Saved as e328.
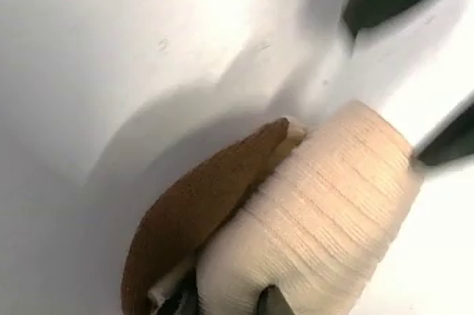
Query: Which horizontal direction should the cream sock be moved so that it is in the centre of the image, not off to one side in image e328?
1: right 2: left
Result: 2: left
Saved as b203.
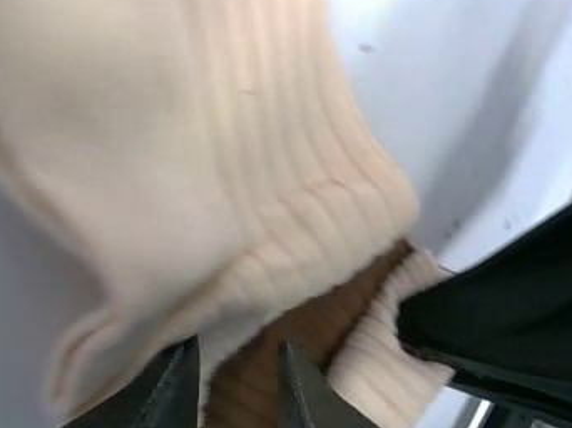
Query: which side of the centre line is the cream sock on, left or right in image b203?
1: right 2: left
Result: 2: left
